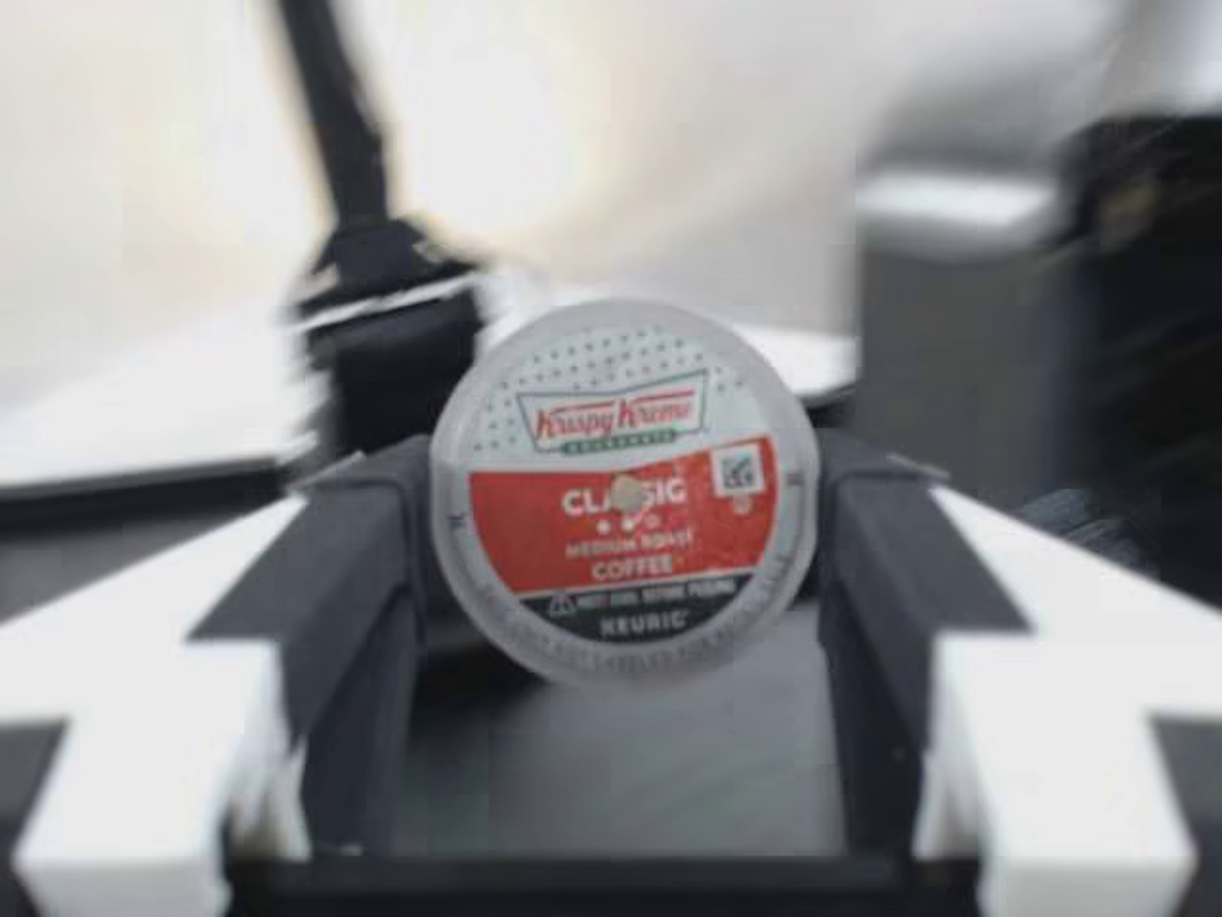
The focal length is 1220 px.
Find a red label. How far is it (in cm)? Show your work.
Location: (554, 530)
Edges: (480, 537), (775, 502)
Apparent size = √((775 - 480)² + (537 - 502)²) = 297 px
Actual size ≈ 2.8 cm
Distance from the camera = focal length × actual size / apparent size = 1220 × 2.8 / 297 = 11.5 cm
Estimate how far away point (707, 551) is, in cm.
11.5
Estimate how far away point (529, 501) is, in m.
0.12
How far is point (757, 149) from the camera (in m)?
0.81
